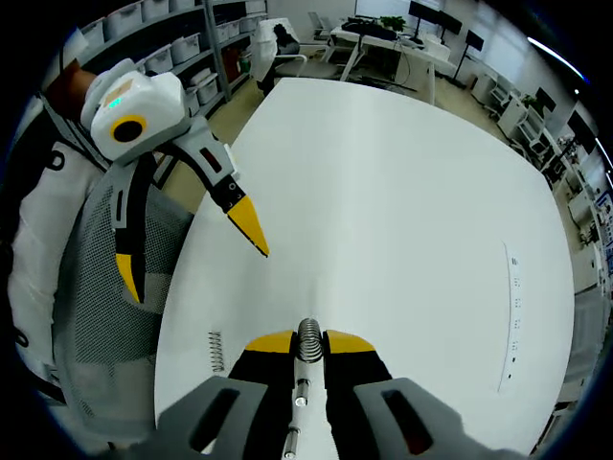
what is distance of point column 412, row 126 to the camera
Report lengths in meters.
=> 0.382
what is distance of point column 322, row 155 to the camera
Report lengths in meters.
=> 0.328
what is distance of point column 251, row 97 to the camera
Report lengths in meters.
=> 1.722
